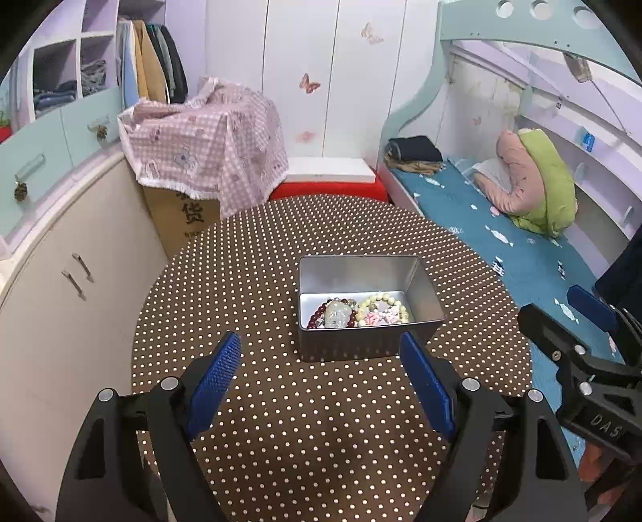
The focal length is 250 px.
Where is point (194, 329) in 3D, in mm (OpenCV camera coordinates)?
(-158, 75, 271)

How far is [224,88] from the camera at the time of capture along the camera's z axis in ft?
3.378

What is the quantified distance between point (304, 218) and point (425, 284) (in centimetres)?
25.8

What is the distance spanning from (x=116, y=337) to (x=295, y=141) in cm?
146.0

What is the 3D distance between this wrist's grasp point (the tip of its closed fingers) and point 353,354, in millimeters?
135

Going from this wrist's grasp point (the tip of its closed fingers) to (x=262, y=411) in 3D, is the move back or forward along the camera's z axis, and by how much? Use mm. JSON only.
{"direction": "forward", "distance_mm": 83}

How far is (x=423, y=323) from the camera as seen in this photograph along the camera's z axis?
0.218 meters

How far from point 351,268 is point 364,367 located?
11.5cm

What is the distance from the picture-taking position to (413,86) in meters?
1.205

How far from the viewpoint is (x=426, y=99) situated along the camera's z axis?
4.090ft

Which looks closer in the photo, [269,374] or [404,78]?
[269,374]

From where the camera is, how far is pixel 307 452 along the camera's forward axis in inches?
7.34

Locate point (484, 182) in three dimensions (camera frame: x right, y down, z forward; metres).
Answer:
(1.026, -0.547, 1.260)

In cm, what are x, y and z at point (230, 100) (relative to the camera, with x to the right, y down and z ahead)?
(-45.8, -85.0, 97.6)

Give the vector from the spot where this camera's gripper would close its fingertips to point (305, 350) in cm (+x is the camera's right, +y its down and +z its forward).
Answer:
(-1.6, 4.6, 10.5)

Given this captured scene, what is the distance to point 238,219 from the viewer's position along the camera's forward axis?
0.437 m

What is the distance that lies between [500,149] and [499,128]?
483 mm

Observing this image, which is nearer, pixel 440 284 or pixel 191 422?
pixel 191 422

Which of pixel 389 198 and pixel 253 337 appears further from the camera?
pixel 389 198

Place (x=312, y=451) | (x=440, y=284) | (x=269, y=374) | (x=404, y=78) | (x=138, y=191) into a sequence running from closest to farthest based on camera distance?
(x=312, y=451)
(x=269, y=374)
(x=440, y=284)
(x=138, y=191)
(x=404, y=78)

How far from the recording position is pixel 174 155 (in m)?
0.720

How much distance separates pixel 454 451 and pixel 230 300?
1.000 ft

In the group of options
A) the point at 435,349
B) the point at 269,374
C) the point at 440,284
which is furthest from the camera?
the point at 440,284

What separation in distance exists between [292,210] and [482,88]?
1.826 meters

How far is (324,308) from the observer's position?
0.301 m

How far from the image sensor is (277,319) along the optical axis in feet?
0.967

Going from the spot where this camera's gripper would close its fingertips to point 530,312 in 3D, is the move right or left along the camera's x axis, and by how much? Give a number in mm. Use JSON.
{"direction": "right", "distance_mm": 116}
